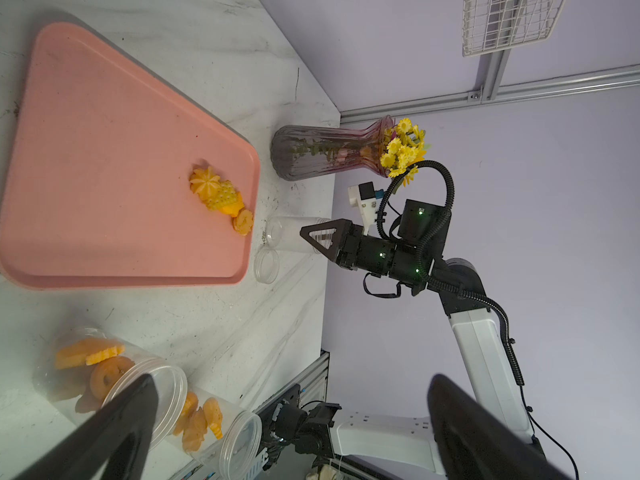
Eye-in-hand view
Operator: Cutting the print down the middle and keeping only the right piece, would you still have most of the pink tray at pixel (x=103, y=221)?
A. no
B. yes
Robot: A.
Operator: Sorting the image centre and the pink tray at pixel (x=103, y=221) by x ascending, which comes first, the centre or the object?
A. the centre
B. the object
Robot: B.
